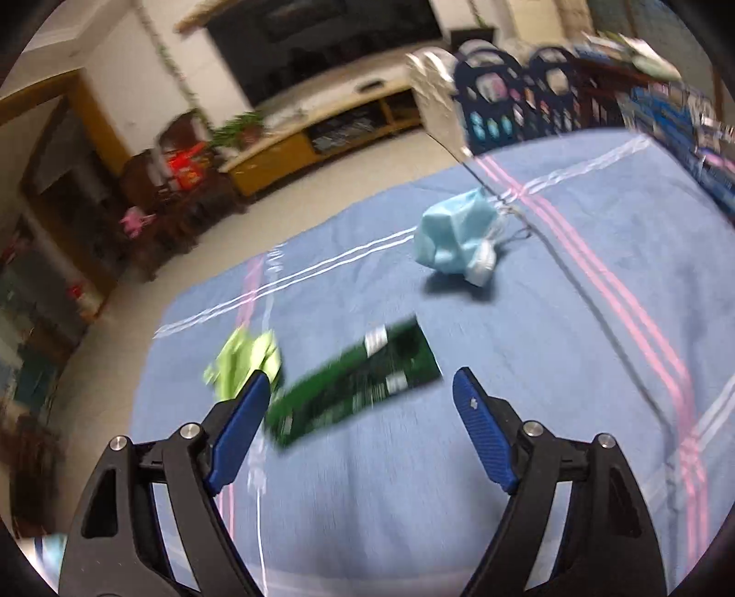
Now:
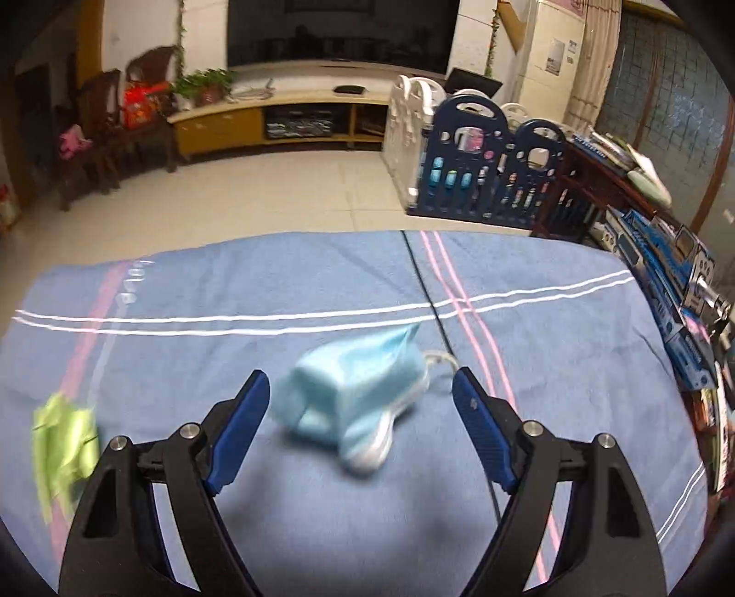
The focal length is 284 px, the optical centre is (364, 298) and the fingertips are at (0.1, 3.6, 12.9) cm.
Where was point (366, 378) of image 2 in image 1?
[462, 209]
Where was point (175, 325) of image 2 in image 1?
[324, 265]
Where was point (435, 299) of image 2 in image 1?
[499, 193]
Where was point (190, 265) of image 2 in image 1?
[319, 232]
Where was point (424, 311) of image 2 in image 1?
[494, 202]
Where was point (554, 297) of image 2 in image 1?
[586, 170]
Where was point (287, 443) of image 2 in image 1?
[428, 291]
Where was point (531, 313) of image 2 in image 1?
[570, 182]
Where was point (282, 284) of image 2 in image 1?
[393, 216]
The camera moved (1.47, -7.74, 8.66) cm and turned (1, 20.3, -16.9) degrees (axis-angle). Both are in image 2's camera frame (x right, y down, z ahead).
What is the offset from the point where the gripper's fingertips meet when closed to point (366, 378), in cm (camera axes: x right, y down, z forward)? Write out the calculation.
Same point in image 1: (462, 209)
Lens distortion: small
Without the rotation = (462, 209) rotated by (-1, -20.3, 16.9) degrees = (378, 236)
Shift in y = 236 - 378 = -142 px
Pixels from centre = 236 - 298 = -62 px
Depth = (focal length · move down - pixels from centre · move ahead) / shift = (284 · (-7.74) - (-62) · 8.66) / (-142) = (-2198.16 - (-536.92)) / (-142) = -1661.24 / (-142) = 11.7 cm
Right of the camera = (x - centre x) · depth / focal length = (366 - 364) · 11.7 / 284 = 0.1 cm
Down from the camera = (y - centre y) · depth / focal length = (378 - 298) · 11.7 / 284 = 3.3 cm
Offset = (right, down, depth) - fingertips = (0.1, 3.3, 11.7) - (0.1, 3.6, 12.9) = (0.0, -0.3, -1.2) cm
Would the fingertips close on that exact spot? yes
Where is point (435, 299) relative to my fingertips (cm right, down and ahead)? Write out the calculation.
Same point in image 1: (499, 193)
Lens distortion: too large to triangulate
Estimated depth ≈ 22.3 cm
Right of the camera = (x - centre x) · depth / focal length = (435 - 364) · 22.3 / 284 = 5.6 cm
Down from the camera = (y - centre y) · depth / focal length = (299 - 298) · 22.3 / 284 = 0.1 cm
Offset = (right, down, depth) - fingertips = (5.6, 0.1, 22.3) - (0.1, 3.6, 12.9) = (5.5, -3.5, 9.4) cm
Would the fingertips close on that exact spot? no
